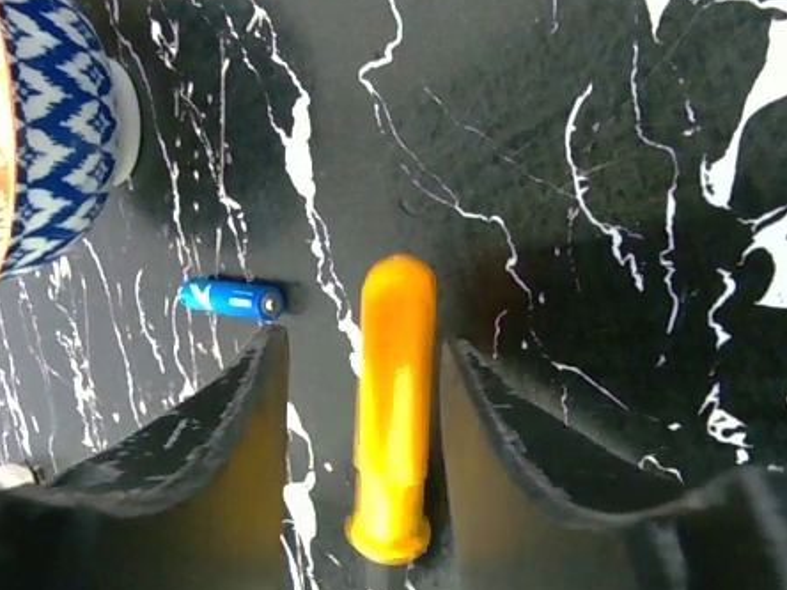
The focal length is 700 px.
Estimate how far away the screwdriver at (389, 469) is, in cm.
16.2
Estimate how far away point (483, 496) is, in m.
0.10
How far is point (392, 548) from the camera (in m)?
0.17
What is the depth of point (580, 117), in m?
0.14
